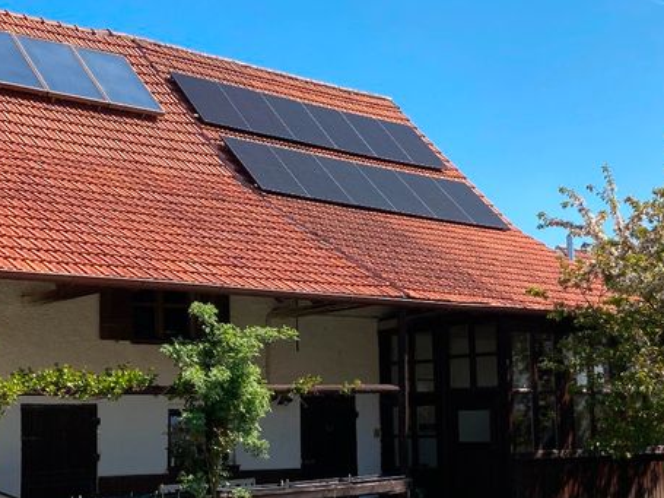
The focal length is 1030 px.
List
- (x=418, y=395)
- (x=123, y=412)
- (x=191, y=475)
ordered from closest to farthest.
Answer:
1. (x=191, y=475)
2. (x=123, y=412)
3. (x=418, y=395)

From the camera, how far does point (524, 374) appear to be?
1520 cm

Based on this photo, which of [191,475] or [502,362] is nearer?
[191,475]

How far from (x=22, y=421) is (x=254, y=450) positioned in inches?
112

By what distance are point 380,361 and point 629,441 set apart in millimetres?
4093

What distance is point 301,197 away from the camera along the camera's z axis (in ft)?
50.3

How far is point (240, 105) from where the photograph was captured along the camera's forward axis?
17277mm

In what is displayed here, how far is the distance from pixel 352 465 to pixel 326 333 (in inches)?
81.5

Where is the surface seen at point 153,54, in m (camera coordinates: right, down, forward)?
(-3.05, -3.31, 17.89)

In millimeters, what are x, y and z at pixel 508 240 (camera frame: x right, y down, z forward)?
(2981, -138, 17587)

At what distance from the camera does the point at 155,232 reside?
12052 mm

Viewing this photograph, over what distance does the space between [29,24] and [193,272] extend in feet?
23.8

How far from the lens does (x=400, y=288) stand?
13.2 meters

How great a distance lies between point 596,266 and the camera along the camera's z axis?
48.7 feet

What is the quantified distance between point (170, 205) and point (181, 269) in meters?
2.06

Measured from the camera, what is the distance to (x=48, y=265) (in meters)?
10.2

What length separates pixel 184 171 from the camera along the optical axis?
566 inches

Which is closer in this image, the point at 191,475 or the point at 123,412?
the point at 191,475

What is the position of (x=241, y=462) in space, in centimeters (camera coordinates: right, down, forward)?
(-126, 297, 1426)

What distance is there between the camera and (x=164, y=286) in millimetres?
10636

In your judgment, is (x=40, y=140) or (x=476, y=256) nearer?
(x=40, y=140)

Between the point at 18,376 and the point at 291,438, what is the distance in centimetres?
600

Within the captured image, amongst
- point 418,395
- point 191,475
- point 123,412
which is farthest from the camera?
point 418,395
